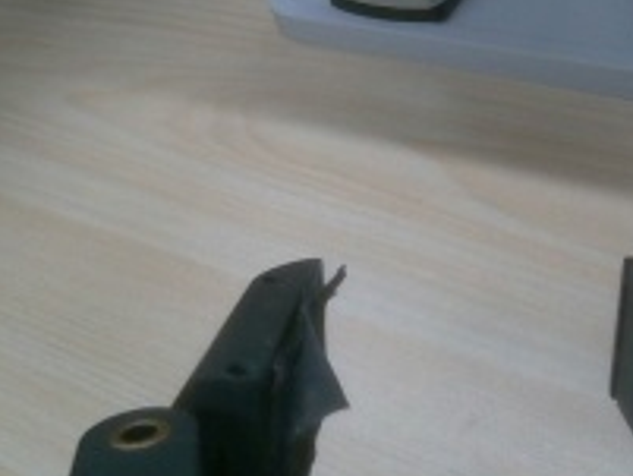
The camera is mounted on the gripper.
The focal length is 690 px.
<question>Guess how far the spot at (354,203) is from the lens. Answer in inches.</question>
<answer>9.1 in</answer>
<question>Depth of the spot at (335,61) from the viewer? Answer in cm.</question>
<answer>27.5 cm</answer>
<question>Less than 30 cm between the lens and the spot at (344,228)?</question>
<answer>Yes</answer>
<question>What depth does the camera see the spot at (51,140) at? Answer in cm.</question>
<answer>29.8 cm</answer>
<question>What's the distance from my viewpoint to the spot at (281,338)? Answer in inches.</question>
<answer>3.3 in</answer>
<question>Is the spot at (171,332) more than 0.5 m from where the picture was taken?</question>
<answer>No</answer>
